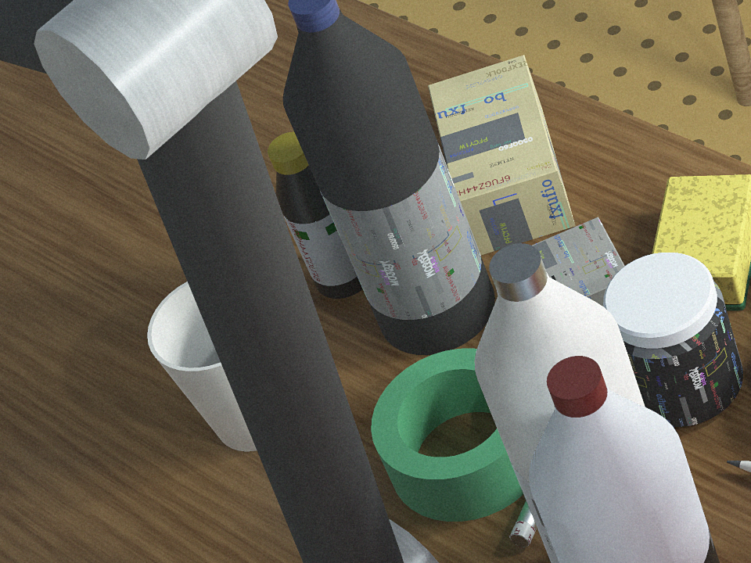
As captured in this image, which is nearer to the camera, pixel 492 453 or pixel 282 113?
pixel 492 453

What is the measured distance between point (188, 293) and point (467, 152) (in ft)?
0.780

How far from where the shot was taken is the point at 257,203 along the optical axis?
1205 mm

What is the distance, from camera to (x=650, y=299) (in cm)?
164.6

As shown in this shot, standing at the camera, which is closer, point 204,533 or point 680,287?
point 680,287

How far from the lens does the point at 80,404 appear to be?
187.2cm

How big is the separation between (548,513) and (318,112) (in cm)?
37.8

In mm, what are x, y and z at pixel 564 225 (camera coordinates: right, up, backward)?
(140, 41, -1845)

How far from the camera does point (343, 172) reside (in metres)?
1.671

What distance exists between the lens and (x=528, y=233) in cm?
184.6

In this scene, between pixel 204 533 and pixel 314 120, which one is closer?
pixel 314 120

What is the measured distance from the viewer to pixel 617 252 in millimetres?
1768

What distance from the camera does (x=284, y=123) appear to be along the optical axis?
201.7 centimetres

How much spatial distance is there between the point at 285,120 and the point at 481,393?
1.245 feet

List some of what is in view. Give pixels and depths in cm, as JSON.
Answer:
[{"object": "box", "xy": [501, 155], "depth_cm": 183.2}, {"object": "jar", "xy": [676, 336], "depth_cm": 162.6}]

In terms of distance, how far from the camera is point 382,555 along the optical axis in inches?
57.83

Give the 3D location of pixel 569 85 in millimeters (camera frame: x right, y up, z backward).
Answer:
(245, 247, -3145)

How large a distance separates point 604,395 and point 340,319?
1.760ft
